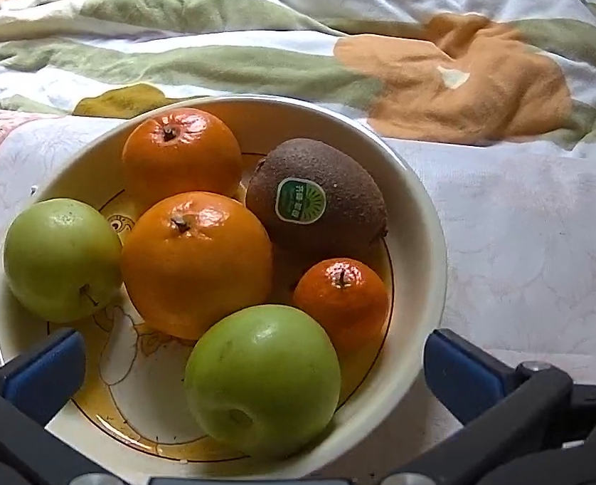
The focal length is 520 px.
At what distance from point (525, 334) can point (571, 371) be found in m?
0.03

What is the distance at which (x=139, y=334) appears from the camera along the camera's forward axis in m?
0.23

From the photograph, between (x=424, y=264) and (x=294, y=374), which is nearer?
(x=294, y=374)

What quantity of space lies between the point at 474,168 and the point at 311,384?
0.16 meters

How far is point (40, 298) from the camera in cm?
20.2

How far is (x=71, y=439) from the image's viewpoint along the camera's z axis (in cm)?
17.7

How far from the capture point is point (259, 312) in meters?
0.18

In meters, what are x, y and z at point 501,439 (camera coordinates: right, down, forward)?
(0.031, 0.029, 0.071)

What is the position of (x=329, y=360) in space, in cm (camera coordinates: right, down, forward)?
(1.1, 3.8, 17.0)

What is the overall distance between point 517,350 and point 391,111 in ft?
1.25

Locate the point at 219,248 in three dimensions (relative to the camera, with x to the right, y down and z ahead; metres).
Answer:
(-0.029, 0.002, 0.193)

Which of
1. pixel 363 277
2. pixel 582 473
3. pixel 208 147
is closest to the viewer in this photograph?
pixel 582 473

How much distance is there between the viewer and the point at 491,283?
0.23 meters

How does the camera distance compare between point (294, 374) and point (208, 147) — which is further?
point (208, 147)

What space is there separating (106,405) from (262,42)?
1.718 ft

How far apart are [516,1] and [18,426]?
2.383 feet

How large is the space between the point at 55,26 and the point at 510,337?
2.610ft

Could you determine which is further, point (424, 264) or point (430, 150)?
point (430, 150)

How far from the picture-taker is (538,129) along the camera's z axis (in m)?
0.53

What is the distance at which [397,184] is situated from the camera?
22.8 centimetres

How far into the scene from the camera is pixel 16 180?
29.9 centimetres

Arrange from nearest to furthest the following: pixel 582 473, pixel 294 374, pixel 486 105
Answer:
pixel 582 473 < pixel 294 374 < pixel 486 105

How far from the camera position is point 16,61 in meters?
0.72
